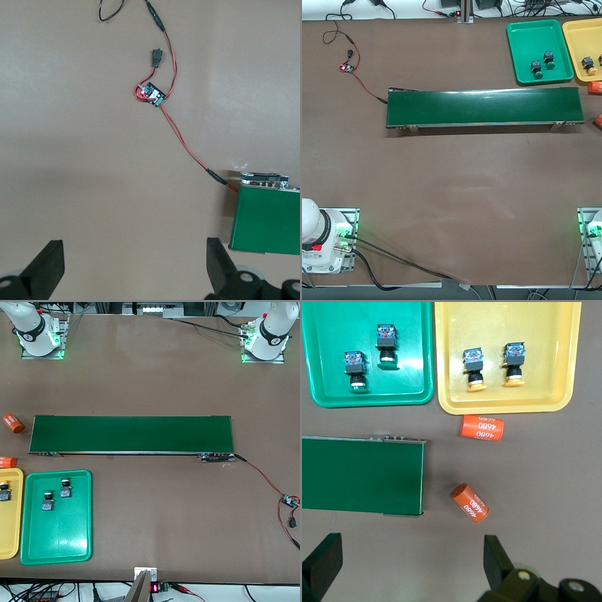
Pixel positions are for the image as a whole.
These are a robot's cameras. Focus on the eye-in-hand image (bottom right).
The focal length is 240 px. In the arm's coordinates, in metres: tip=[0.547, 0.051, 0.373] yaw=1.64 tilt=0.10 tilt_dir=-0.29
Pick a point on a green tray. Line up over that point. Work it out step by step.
Green tray: at (369, 401)
Going straight down, the gripper lands at: (430, 445)
Error right in the image ~ -0.122 m
Error up in the image ~ 0.097 m
Image right, in the arm's axes = (cos(yaw), sin(yaw)) = (cos(1.64), sin(1.64)) = (-0.069, 0.998)
Image up, in the arm's axes = (-sin(yaw), cos(yaw)) = (-0.998, -0.069)
Move = error right * image right + error up * image up = -0.122 * (-0.069, 0.998) + 0.097 * (-0.998, -0.069) = (-0.088, -0.128) m
Target = tip + move = (0.547, 0.051) + (-0.088, -0.128) = (0.459, -0.077) m
Length of the move = sqrt((-0.088)**2 + (-0.128)**2) = 0.155 m
Lined up before the move (within 0.02 m)? 0.155 >= 0.02, so no
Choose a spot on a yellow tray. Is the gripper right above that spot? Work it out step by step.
Yellow tray: at (504, 407)
Going straight down, the gripper lands at: (430, 445)
Error right in the image ~ 0.153 m
Error up in the image ~ 0.081 m
Image right, in the arm's axes = (cos(yaw), sin(yaw)) = (cos(1.64), sin(1.64)) = (-0.069, 0.998)
Image up, in the arm's axes = (-sin(yaw), cos(yaw)) = (-0.998, -0.069)
Move = error right * image right + error up * image up = 0.153 * (-0.069, 0.998) + 0.081 * (-0.998, -0.069) = (-0.091, 0.147) m
Target = tip + move = (0.547, 0.051) + (-0.091, 0.147) = (0.456, 0.198) m
Length of the move = sqrt((-0.091)**2 + 0.147**2) = 0.173 m
Lined up (within 0.02 m)? 0.173 >= 0.02, so no
